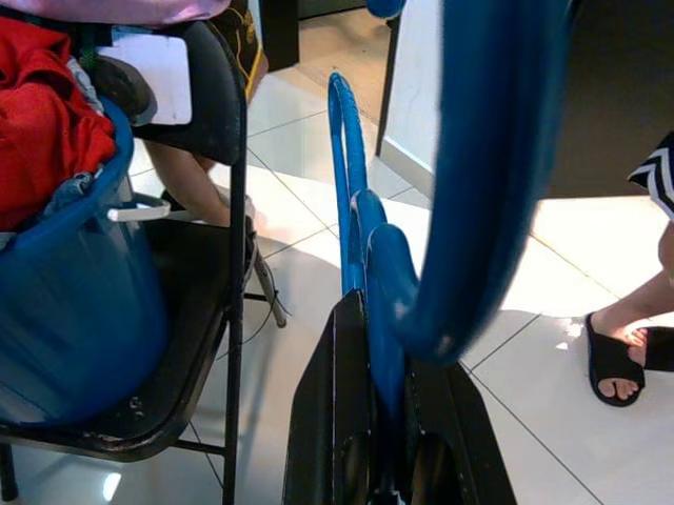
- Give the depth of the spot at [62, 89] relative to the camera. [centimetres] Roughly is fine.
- About 39 cm from the camera.
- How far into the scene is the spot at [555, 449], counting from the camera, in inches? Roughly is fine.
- Roughly 33 in.
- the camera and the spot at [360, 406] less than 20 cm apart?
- Yes.
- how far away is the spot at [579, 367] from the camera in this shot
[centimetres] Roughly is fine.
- 97 cm or so.
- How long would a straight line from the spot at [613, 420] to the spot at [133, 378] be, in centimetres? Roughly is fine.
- Straight line: 94 cm.
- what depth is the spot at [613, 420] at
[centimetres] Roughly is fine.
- Its depth is about 89 cm.
